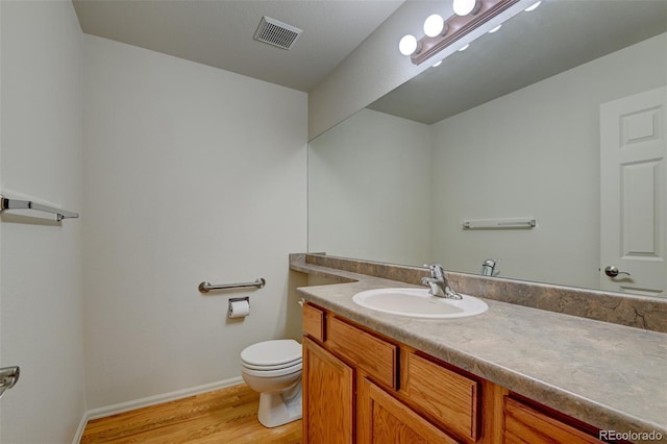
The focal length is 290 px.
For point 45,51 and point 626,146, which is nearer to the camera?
point 626,146

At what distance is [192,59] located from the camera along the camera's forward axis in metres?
2.08

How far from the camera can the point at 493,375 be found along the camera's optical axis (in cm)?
59

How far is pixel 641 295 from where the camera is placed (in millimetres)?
842

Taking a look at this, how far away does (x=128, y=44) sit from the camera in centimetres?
189

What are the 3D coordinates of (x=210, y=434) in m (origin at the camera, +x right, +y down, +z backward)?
(-0.70, 1.21, -1.64)

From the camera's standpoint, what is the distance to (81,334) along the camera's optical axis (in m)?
1.73

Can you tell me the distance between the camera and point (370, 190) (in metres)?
2.14

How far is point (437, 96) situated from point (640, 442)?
1.50 meters

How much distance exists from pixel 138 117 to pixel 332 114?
4.43ft

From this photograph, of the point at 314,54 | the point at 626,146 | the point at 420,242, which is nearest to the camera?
the point at 626,146

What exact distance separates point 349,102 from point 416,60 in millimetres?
655

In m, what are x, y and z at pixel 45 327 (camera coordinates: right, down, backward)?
(-1.16, 0.43, -1.16)

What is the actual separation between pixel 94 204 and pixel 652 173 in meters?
2.61

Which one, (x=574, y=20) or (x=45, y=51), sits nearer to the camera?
(x=574, y=20)

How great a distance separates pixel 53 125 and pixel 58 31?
0.47 meters

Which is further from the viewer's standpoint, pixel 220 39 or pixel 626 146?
pixel 220 39

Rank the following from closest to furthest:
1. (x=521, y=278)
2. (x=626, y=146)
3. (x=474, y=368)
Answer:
(x=474, y=368), (x=626, y=146), (x=521, y=278)

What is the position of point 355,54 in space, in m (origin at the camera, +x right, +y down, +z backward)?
(0.15, -1.15, -1.97)

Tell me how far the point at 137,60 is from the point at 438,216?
219 centimetres

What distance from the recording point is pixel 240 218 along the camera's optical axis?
2240mm

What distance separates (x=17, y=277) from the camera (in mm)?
947

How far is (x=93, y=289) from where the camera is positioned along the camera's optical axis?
70.5 inches
